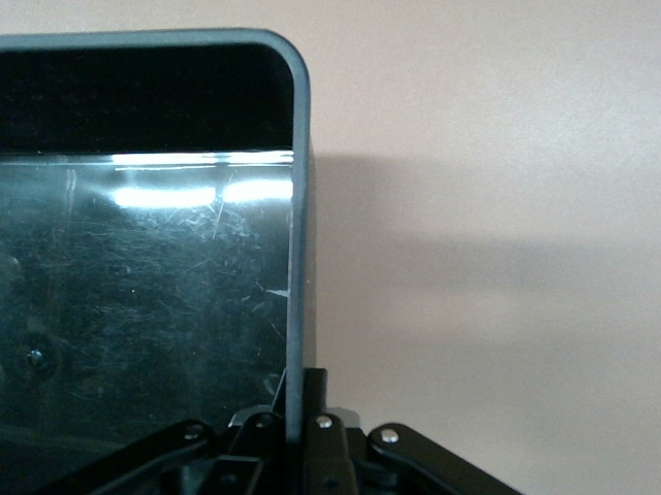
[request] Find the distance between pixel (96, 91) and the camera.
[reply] 13.6 cm
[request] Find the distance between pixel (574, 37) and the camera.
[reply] 20.8 cm
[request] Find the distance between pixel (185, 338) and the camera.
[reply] 21.7 cm
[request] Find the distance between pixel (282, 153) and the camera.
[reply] 20.8 cm
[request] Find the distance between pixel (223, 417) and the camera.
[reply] 21.6 cm
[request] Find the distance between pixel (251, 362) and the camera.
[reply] 21.5 cm
